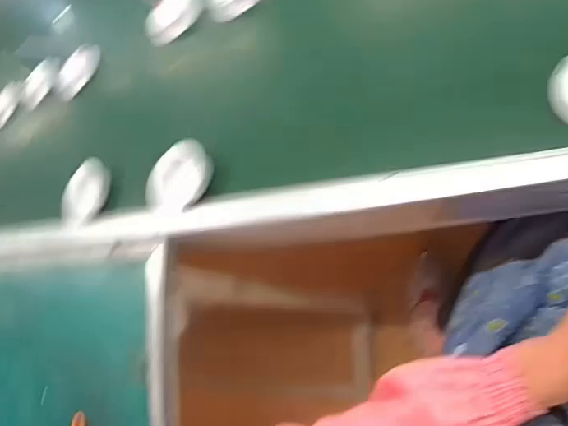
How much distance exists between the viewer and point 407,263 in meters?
1.060

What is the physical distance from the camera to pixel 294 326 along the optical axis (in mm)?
1086

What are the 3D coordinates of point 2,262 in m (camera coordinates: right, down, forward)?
(-0.490, 0.091, 0.773)

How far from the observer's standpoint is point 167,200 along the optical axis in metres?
0.555

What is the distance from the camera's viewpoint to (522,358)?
0.999 feet

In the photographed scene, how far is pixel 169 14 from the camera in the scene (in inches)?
24.73

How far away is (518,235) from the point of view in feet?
2.102

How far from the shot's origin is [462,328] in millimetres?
535

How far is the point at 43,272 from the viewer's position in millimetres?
703

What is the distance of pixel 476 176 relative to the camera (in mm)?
368
